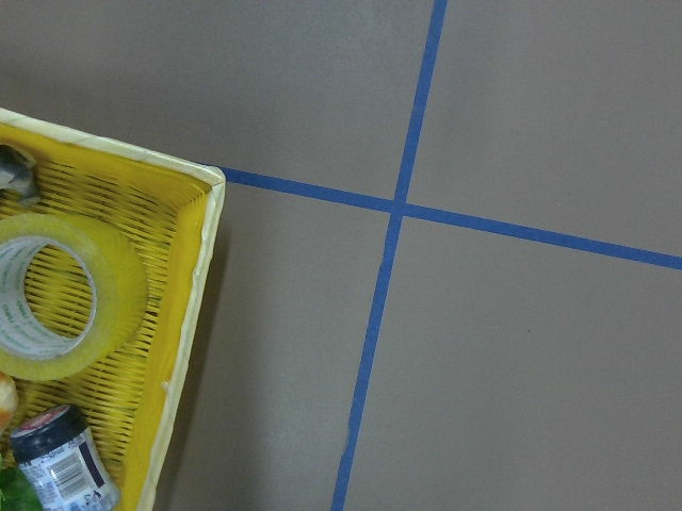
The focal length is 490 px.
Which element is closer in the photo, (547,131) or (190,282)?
(190,282)

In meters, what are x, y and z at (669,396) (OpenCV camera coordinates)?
(0.273, 0.119, 0.407)

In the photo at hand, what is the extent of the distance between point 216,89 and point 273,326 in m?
0.187

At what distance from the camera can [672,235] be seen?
1.302 ft

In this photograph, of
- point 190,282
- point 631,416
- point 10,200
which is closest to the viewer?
point 190,282

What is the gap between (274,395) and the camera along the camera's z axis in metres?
0.392

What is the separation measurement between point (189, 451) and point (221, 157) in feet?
0.772

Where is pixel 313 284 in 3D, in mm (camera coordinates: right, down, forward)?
(-22, 25, 388)

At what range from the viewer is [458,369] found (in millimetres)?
398

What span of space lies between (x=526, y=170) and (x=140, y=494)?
36.7 centimetres

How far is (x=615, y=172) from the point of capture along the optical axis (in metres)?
0.392

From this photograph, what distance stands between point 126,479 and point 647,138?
484mm

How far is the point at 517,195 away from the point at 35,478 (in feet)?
1.338

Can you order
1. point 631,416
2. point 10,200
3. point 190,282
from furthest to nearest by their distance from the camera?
point 631,416 > point 10,200 > point 190,282

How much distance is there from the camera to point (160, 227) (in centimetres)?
37.2

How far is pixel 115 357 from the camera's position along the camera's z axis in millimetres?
379

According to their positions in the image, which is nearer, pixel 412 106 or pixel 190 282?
pixel 190 282

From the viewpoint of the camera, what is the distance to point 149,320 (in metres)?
0.379

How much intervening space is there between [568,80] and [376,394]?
29.1 centimetres

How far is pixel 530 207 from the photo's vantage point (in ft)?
1.282

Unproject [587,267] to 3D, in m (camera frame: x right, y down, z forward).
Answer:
(0.199, 0.011, 0.396)

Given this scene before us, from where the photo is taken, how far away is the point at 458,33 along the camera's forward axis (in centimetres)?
37.9

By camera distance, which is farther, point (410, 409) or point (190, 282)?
point (410, 409)
